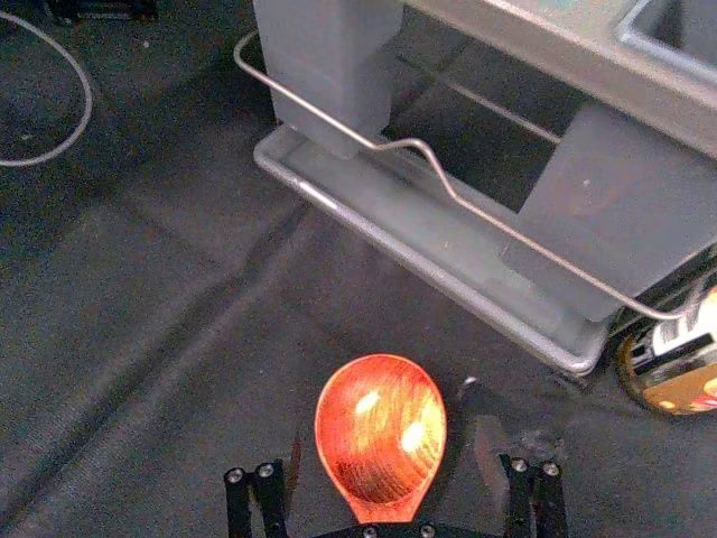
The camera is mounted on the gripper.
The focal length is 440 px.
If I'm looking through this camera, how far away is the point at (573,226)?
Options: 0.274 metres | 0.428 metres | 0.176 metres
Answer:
0.176 metres
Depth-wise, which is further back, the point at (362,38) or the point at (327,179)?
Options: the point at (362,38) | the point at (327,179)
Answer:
the point at (327,179)
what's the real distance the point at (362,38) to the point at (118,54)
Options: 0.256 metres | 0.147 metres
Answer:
0.256 metres
